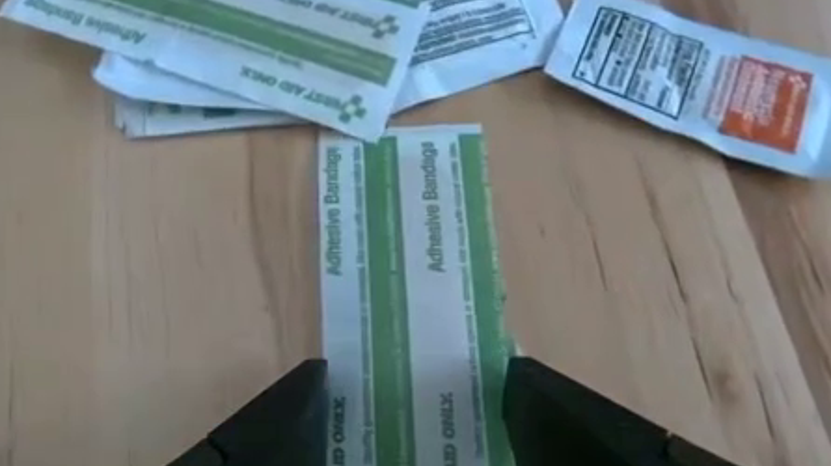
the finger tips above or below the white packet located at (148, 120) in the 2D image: below
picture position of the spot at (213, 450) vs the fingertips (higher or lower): lower
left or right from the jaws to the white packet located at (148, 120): left
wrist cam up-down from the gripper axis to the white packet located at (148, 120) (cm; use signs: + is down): -4.5
